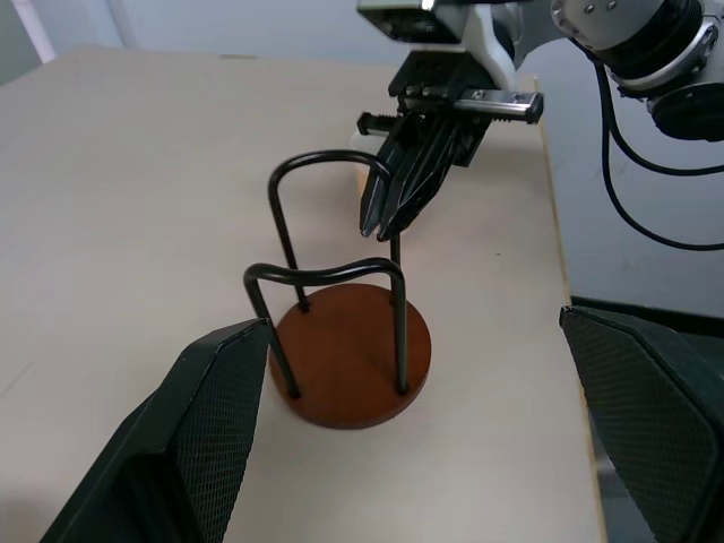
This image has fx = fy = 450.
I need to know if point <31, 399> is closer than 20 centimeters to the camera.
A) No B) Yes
A)
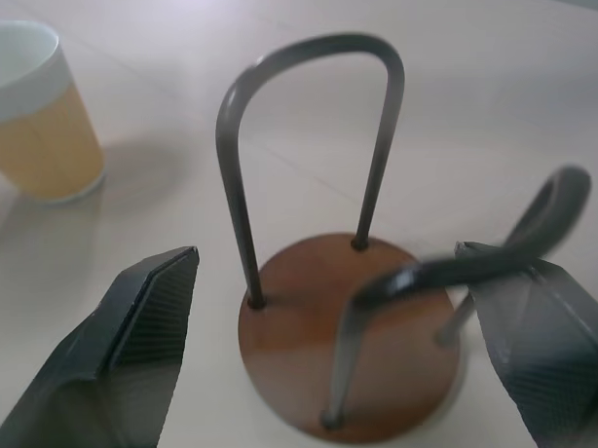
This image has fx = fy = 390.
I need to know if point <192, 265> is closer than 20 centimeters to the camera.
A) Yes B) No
A)
